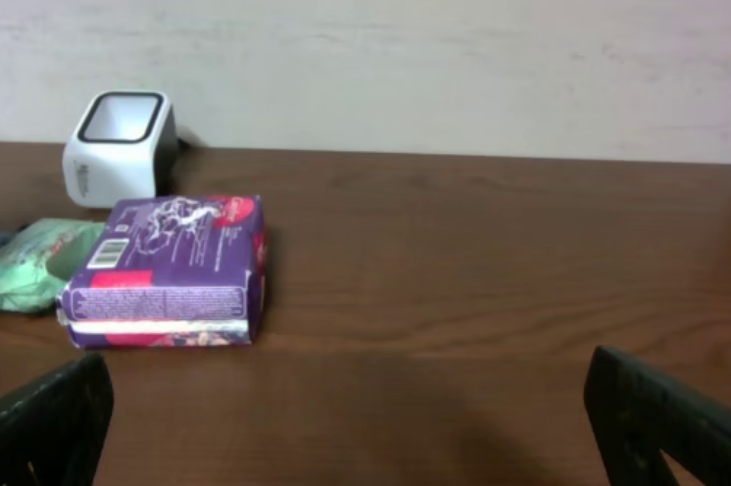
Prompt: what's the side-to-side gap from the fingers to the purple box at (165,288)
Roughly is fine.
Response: Left by 11 cm.

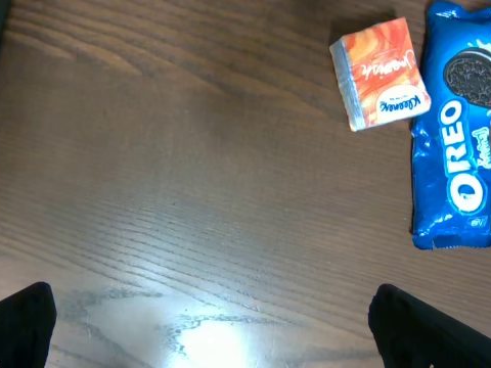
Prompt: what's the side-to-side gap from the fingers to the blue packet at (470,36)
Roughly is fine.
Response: Right by 19 cm.

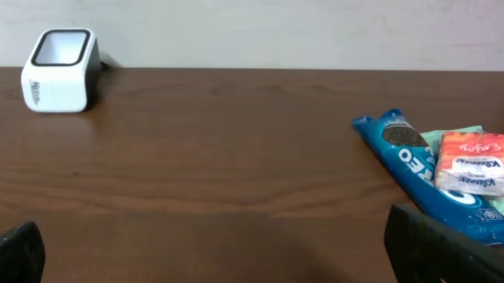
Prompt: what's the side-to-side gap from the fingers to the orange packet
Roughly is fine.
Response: Right by 24 cm.

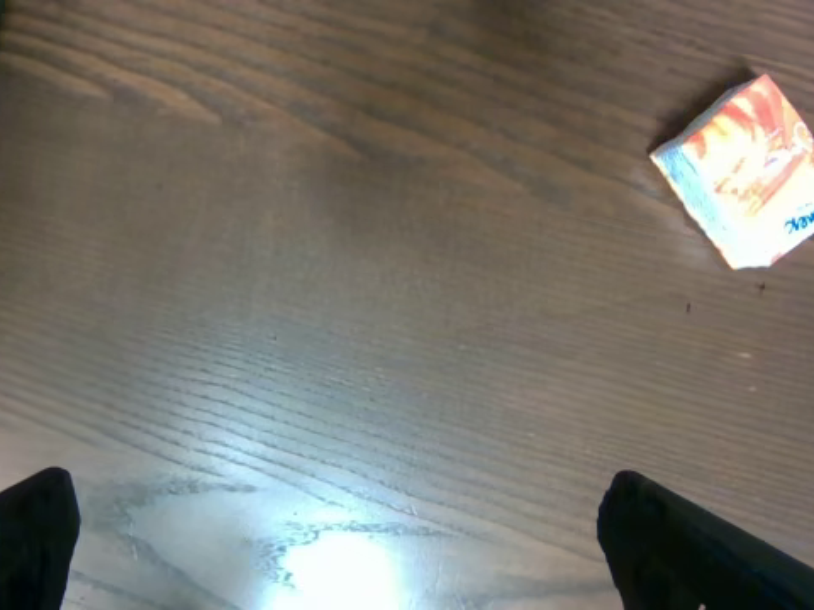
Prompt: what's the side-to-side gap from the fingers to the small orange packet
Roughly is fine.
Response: Right by 20 cm.

